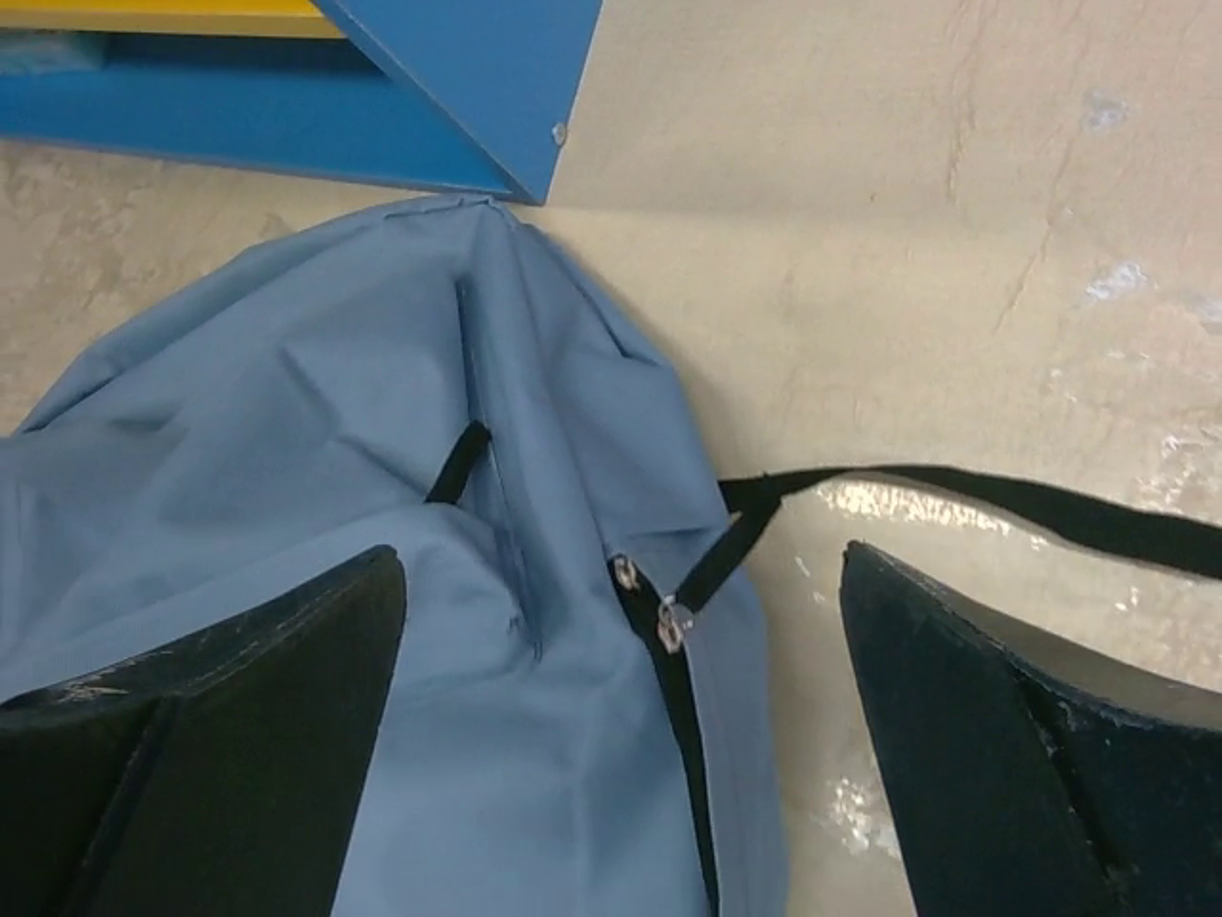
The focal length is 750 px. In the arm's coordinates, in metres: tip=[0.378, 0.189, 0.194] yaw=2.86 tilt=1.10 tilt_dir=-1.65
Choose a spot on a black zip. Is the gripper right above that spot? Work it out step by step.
Black zip: at (638, 597)
Where the gripper would land: (756, 583)
Offset right in the picture ≈ -0.026 m
Offset up in the picture ≈ -0.006 m
Picture right, in the arm's axes = (cos(yaw), sin(yaw)) = (cos(2.86), sin(2.86)) = (-0.961, 0.278)
Picture up, in the arm's axes = (-sin(yaw), cos(yaw)) = (-0.278, -0.961)
Move = offset right × picture right + offset up × picture up = -0.026 × (-0.961, 0.278) + (-0.006) × (-0.278, -0.961) = (0.027, -0.001) m
New position = tip + move = (0.378, 0.189) + (0.027, -0.001) = (0.405, 0.188) m
Length of the move = √(0.027² + (-0.001)²) = 0.027 m
Lined up (within 0.02 m)? 0.027 ≥ 0.02, so no
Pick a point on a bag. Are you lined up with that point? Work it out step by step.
Bag: at (405, 377)
Where the gripper would land: (756, 583)
Offset right in the picture ≈ -0.121 m
Offset up in the picture ≈ 0.076 m
Picture right, in the arm's axes = (cos(yaw), sin(yaw)) = (cos(2.86), sin(2.86)) = (-0.961, 0.278)
Picture up, in the arm's axes = (-sin(yaw), cos(yaw)) = (-0.278, -0.961)
Move = offset right × picture right + offset up × picture up = -0.121 × (-0.961, 0.278) + 0.076 × (-0.278, -0.961) = (0.095, -0.107) m
New position = tip + move = (0.378, 0.189) + (0.095, -0.107) = (0.473, 0.082) m
Length of the move = √(0.095² + (-0.107)²) = 0.143 m
Lined up (within 0.02 m)? 0.143 ≥ 0.02, so no
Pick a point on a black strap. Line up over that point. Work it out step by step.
Black strap: at (1159, 539)
Where the gripper would land: (756, 583)
Offset right in the picture ≈ 0.136 m
Offset up in the picture ≈ 0.014 m
Picture right, in the arm's axes = (cos(yaw), sin(yaw)) = (cos(2.86), sin(2.86)) = (-0.961, 0.278)
Picture up, in the arm's axes = (-sin(yaw), cos(yaw)) = (-0.278, -0.961)
Move = offset right × picture right + offset up × picture up = 0.136 × (-0.961, 0.278) + 0.014 × (-0.278, -0.961) = (-0.135, 0.024) m
New position = tip + move = (0.378, 0.189) + (-0.135, 0.024) = (0.243, 0.213) m
Length of the move = √((-0.135)² + 0.024²) = 0.137 m
Lined up before moving (within 0.02 m)? 0.137 ≥ 0.02, so no
